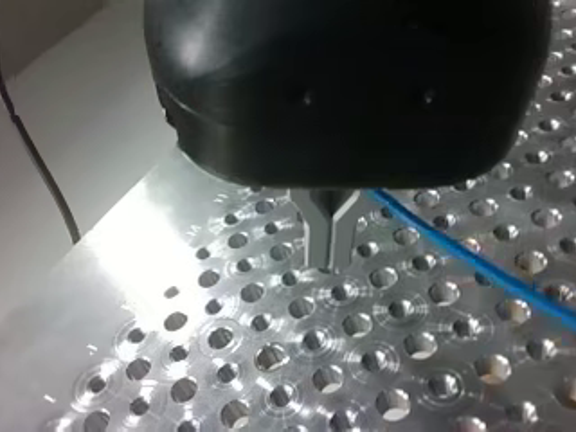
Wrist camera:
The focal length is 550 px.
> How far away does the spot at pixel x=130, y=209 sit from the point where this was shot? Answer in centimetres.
Somewhere near 24.5 cm.
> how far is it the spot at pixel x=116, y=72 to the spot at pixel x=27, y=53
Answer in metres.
Looks like 0.590 m.
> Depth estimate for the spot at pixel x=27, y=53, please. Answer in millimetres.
Roughly 2427 mm.
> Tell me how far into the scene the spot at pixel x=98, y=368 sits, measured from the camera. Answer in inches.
Estimated at 7.2 in.
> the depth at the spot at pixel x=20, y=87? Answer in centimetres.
The camera is 226.2 cm from the spot at pixel x=20, y=87.
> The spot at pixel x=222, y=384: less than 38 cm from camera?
Yes
